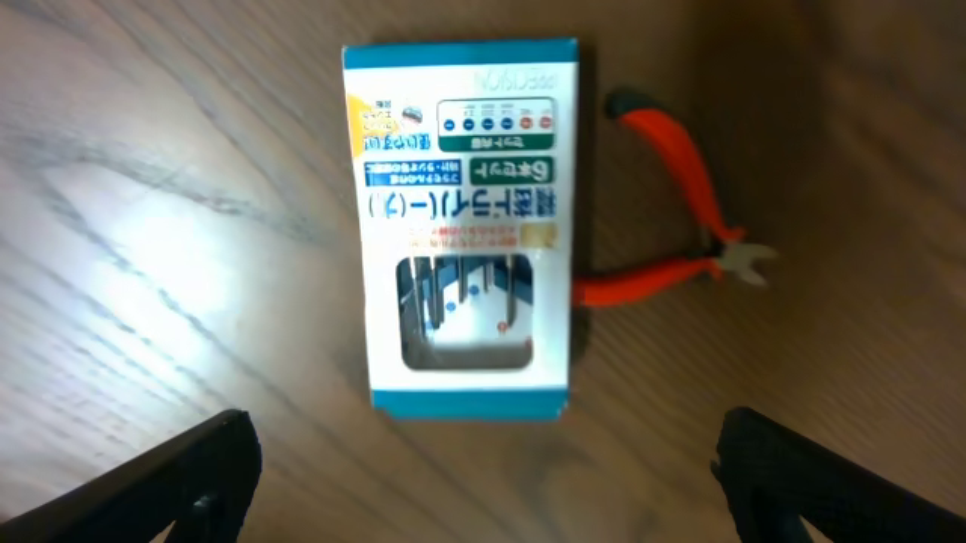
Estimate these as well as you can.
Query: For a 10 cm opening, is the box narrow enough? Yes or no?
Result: Yes.
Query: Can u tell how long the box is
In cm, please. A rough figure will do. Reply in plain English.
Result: The estimated length of the box is 13 cm.
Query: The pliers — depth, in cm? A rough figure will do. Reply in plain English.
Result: From where the picture was taken, the pliers is about 20 cm away.
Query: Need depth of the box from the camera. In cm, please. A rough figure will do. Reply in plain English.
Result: The distance from the camera to the box is 16 cm.
